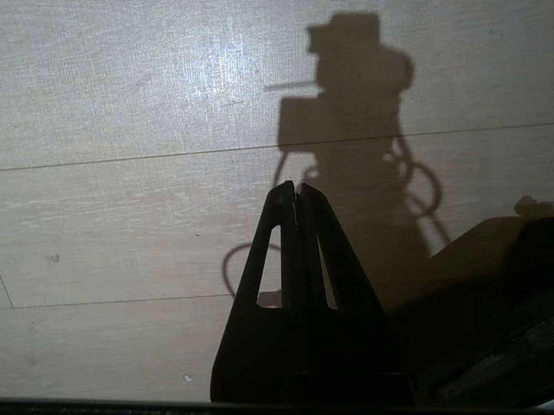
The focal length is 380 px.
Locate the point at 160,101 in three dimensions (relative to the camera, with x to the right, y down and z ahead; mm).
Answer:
(-128, -117, 408)

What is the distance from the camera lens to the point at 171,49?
0.389 m

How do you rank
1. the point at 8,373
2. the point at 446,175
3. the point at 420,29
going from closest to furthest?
the point at 420,29
the point at 446,175
the point at 8,373

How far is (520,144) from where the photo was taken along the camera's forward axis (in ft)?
1.420

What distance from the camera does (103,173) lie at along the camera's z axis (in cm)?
43.8

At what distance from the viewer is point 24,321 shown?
20.44 inches

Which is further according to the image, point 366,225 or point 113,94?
point 366,225

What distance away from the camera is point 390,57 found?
0.397m

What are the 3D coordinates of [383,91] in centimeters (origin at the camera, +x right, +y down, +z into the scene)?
(11.4, -12.5, 40.9)

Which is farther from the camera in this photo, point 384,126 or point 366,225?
point 366,225

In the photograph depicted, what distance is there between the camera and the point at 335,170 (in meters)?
0.441

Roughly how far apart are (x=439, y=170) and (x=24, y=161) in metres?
0.488

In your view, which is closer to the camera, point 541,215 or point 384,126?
point 384,126

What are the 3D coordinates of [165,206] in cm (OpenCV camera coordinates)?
(-13.6, -0.2, 45.3)

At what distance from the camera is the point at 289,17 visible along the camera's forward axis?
1.248 ft

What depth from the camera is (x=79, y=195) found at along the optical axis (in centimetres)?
44.7

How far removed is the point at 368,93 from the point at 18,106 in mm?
389

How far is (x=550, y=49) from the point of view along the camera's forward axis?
397 millimetres

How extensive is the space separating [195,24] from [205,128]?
0.106 metres

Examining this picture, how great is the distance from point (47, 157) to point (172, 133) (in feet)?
0.508

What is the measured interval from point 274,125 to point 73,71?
0.738 ft

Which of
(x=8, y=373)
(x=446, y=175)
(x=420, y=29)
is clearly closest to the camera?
(x=420, y=29)

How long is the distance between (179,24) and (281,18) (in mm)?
104
